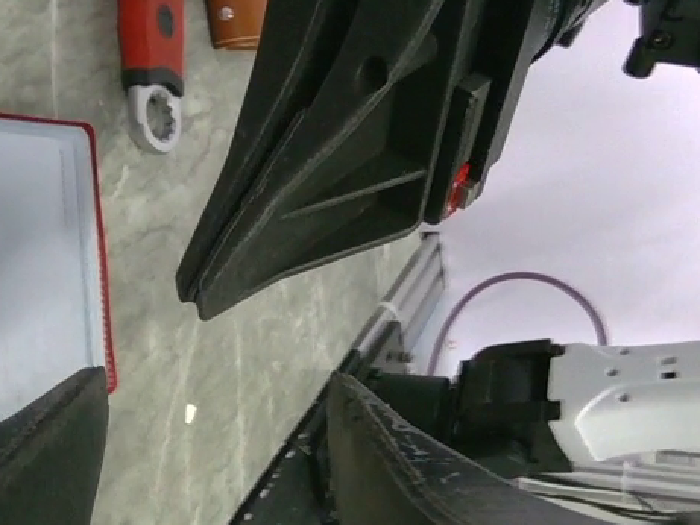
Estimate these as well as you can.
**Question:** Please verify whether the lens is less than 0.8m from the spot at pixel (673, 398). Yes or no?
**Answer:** Yes.

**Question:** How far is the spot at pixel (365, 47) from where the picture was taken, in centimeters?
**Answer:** 16.9cm.

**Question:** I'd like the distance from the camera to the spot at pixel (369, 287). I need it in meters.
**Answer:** 0.553m.

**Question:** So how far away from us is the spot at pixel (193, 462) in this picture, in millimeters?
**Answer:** 308mm.

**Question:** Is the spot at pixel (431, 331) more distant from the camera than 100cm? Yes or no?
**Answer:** No.

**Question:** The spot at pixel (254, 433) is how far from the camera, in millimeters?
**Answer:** 365mm.

